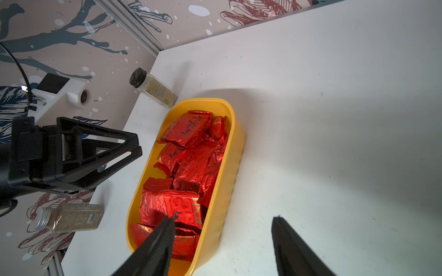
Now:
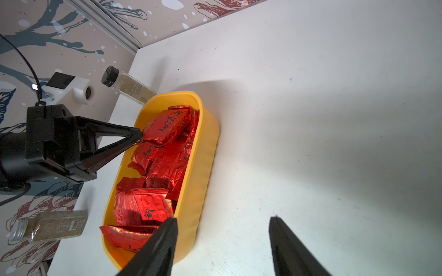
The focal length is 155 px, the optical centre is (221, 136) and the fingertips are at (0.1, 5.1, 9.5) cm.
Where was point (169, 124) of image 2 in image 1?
[191, 128]
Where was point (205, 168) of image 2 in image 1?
[231, 175]
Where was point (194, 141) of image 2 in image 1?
[226, 149]
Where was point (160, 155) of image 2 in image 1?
[187, 159]
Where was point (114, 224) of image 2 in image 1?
[140, 222]
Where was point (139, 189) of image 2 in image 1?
[169, 191]
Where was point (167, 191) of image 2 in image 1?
[198, 195]
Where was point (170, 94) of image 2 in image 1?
[200, 99]
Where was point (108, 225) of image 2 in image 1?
[137, 223]
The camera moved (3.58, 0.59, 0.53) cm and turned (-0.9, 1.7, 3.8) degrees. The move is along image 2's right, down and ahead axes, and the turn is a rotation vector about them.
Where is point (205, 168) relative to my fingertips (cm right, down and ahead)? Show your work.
Match in image 1: (231, 175)
Lens distortion: small
Without the rotation = (231, 175) rotated by (0.9, -1.7, -3.8) degrees = (229, 172)
Disparity in x = 229 - 205 = 24 px
Pixels from centre = 229 - 221 = 8 px
Depth = (focal length * move right - pixels from centre * move ahead) / disparity = (155 * 3.58 - 8 * 0.53) / 24 = (554.9 - 4.24) / 24 = 550.66 / 24 = 22.9 cm
Right of the camera ~ -2.3 cm
Down from the camera ~ 4.4 cm
Offset = (right, down, depth) - fingertips = (-2.3, 4.4, 22.9) - (0.1, 5.1, 9.5) = (-2.4, -0.7, 13.4) cm
Is that point where the fingertips would close? no
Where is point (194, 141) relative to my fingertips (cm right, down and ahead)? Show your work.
Match in image 1: (226, 149)
Lens distortion: small
Without the rotation = (226, 149) rotated by (0.9, -1.7, -3.8) degrees = (222, 146)
Disparity in x = 222 - 194 = 28 px
Pixels from centre = 222 - 221 = 1 px
Depth = (focal length * move right - pixels from centre * move ahead) / disparity = (155 * 3.58 - 1 * 0.53) / 28 = (554.9 - 0.53) / 28 = 554.37 / 28 = 19.8 cm
Right of the camera = (x - centre x) * depth / focal length = (194 - 221) * 19.8 / 155 = -3.4 cm
Down from the camera = (y - centre y) * depth / focal length = (141 - 136) * 19.8 / 155 = 0.6 cm
Offset = (right, down, depth) - fingertips = (-3.4, 0.6, 19.8) - (0.1, 5.1, 9.5) = (-3.5, -4.5, 10.3) cm
Is that point where the fingertips would close? no
